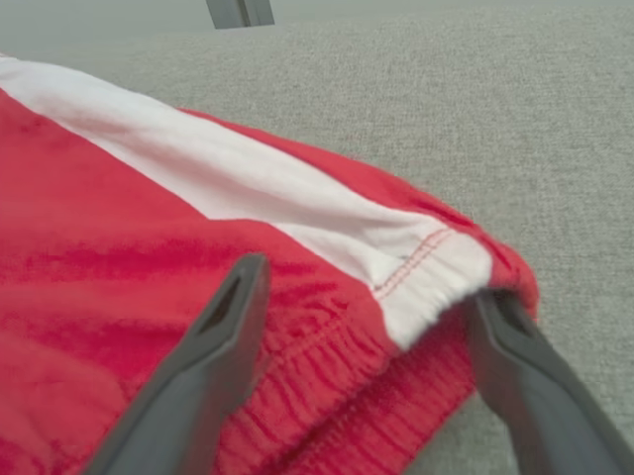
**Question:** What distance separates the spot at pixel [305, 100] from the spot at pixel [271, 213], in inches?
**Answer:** 3.1

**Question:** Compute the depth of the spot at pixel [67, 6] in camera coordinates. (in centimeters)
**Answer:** 61.6

